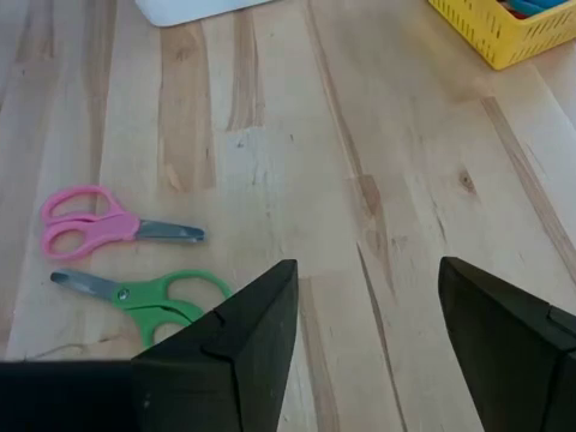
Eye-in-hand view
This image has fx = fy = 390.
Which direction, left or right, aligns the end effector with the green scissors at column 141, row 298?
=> I'm going with left.
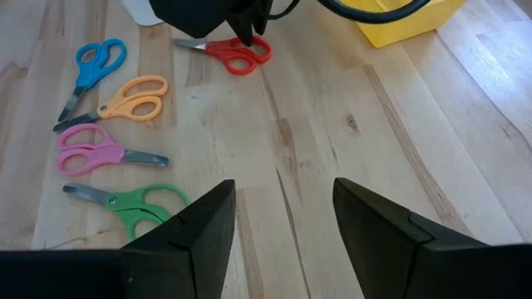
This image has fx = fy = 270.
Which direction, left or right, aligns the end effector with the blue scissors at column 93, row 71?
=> I'm going with left.
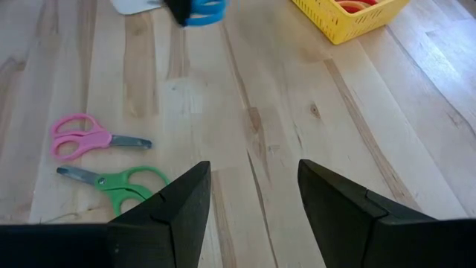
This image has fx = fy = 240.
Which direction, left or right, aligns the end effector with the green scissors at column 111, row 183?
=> I'm going with left.
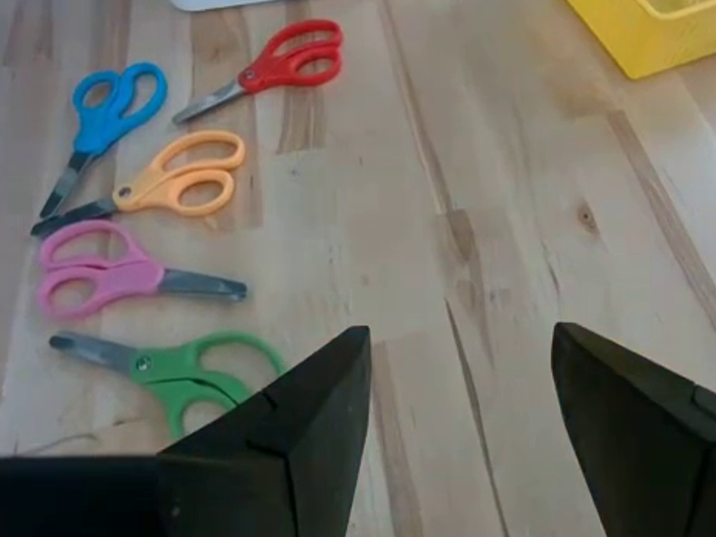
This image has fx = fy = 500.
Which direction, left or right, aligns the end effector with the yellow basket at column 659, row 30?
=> I'm going with right.
